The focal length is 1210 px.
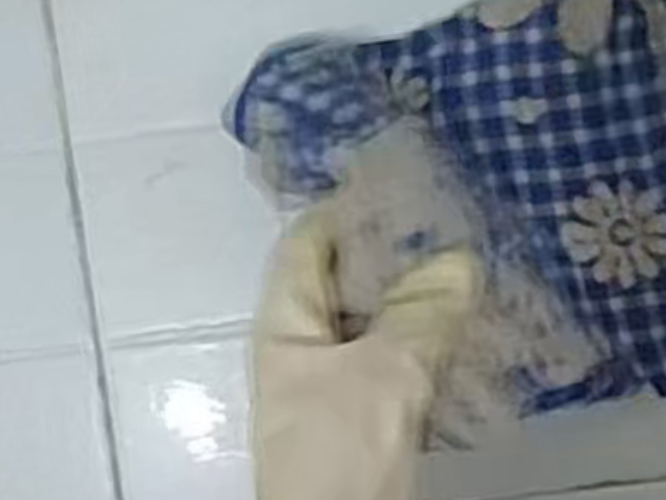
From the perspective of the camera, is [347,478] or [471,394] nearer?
[347,478]

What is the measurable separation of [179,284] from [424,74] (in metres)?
0.158

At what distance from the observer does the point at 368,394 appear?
1.359ft

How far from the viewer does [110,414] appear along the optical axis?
0.597 meters

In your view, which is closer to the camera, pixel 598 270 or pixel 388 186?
pixel 388 186

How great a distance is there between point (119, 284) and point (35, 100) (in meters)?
0.097

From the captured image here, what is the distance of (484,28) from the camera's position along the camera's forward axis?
569 millimetres

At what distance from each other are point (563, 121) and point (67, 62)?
0.237 metres

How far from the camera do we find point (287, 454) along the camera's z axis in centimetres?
40.6

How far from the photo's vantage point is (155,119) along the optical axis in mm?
586

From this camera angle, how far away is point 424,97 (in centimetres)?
56.0

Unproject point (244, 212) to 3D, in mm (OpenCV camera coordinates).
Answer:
(-44, -19, 596)

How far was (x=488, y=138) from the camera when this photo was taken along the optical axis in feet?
1.853

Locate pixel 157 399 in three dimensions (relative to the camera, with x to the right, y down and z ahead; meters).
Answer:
(-0.087, 0.074, 0.599)

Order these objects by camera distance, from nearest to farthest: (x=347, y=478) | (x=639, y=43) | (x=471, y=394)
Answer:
(x=347, y=478) < (x=471, y=394) < (x=639, y=43)

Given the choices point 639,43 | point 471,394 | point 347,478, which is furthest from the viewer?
point 639,43

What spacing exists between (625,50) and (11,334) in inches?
12.71

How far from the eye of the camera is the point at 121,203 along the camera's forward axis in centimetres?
58.7

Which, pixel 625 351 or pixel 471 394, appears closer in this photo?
pixel 471 394

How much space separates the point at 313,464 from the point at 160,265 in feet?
0.712

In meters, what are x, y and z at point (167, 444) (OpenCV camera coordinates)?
(-0.082, 0.096, 0.600)

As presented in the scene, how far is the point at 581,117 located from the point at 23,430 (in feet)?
1.016

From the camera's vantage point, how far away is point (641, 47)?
0.561 meters
